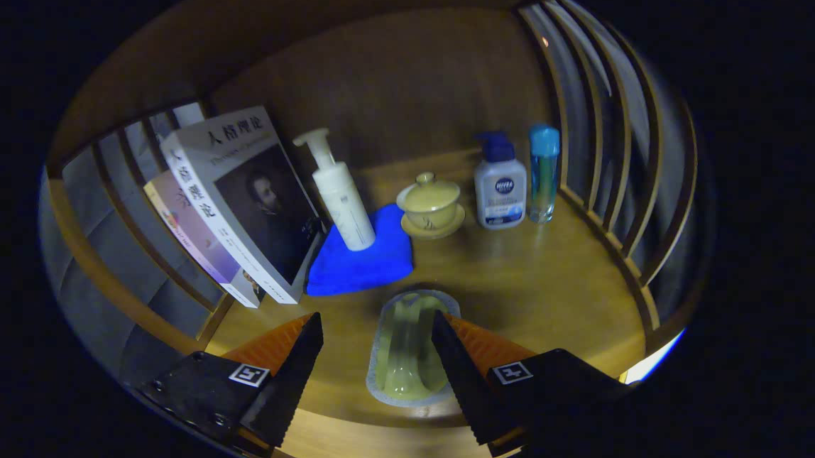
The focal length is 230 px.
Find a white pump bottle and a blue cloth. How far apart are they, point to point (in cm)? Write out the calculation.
White pump bottle: at (332, 176), depth ≈ 24.6 cm
Blue cloth: at (348, 270), depth ≈ 26.2 cm
Gap across the image ≈ 12.2 cm
Depth gap = 26.2 − 24.6 = 1.6 cm
Straight-line distance = √(gap across the image² + depth gap²) = √(12.2² + 1.6²) = 12.3 cm
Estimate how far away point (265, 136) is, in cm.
26.1
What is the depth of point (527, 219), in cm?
27.3
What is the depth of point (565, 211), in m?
0.258
